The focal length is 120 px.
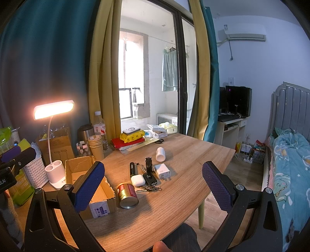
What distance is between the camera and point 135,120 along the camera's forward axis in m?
2.465

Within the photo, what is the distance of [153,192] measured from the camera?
347 mm

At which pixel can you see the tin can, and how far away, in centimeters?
(127,196), 27.4 centimeters

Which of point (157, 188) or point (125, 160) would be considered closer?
point (157, 188)

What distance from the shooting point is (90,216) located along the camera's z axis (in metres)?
0.216

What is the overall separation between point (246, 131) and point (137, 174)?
208.6cm

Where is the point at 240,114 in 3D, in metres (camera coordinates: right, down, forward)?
(1.290, -0.187, 1.427)

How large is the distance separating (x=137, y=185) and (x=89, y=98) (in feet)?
1.540

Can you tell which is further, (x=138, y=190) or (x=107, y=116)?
(x=107, y=116)

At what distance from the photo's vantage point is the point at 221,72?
1.756m

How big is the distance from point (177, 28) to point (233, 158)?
2.072 meters

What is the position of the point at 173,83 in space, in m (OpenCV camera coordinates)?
(0.333, -0.730, 1.885)

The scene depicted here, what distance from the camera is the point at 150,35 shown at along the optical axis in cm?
129.1

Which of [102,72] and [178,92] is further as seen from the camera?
[178,92]

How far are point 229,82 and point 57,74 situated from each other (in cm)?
223.7

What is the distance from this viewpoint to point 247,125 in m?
1.599

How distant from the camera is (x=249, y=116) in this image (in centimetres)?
154.6

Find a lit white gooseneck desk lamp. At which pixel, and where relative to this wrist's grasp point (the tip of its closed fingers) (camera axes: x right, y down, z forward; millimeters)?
(53,109), offset (-292, -87, 129)

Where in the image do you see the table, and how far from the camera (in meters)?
(174, 194), 0.335 meters

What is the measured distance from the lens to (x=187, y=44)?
1.445 m
